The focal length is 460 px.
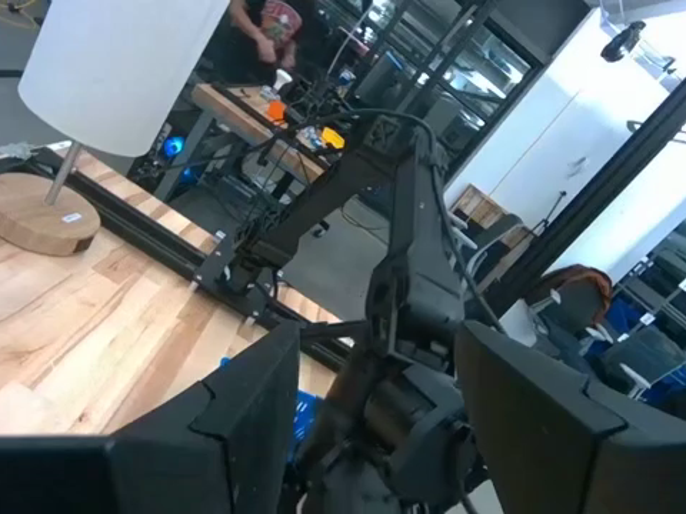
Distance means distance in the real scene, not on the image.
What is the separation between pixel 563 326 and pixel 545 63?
98.35 inches

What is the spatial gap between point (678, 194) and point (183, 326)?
4.813m

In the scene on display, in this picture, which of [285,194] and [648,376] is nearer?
[285,194]

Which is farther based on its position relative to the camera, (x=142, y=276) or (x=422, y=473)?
(x=142, y=276)

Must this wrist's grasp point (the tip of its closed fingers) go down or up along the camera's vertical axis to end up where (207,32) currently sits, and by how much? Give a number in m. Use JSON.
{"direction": "up", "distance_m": 0.286}

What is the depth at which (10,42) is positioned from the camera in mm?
3372

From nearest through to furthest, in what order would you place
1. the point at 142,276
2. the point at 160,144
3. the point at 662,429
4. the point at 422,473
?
1. the point at 662,429
2. the point at 422,473
3. the point at 142,276
4. the point at 160,144

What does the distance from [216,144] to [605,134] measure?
3.328m

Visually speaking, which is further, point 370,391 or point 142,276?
point 142,276

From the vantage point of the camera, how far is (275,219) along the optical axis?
713 millimetres

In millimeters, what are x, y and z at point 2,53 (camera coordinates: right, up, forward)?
(-2336, 1394, 3142)

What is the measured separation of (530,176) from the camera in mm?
4210

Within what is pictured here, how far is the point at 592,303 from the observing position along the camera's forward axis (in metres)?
4.506

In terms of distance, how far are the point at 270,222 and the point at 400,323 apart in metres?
0.411

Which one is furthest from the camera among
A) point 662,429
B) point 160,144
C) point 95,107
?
point 160,144

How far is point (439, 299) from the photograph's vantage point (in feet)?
1.222

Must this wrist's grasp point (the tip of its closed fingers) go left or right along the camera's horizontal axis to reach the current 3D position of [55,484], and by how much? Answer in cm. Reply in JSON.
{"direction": "left", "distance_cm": 3.2}

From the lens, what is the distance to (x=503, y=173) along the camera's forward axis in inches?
167.75

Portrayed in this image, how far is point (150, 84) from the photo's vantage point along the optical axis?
537 millimetres

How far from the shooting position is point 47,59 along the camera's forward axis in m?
0.505

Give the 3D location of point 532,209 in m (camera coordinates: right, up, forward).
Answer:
(1.743, 0.441, 4.275)

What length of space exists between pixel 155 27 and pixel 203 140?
1893mm

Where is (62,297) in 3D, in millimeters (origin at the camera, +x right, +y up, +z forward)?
(-346, -50, 564)

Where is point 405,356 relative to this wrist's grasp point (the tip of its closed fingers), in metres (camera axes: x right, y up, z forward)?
(0.037, -0.055, 0.242)

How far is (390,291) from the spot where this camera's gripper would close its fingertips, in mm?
260

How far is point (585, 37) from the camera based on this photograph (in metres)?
3.935

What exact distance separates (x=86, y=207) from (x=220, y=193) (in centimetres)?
230.0
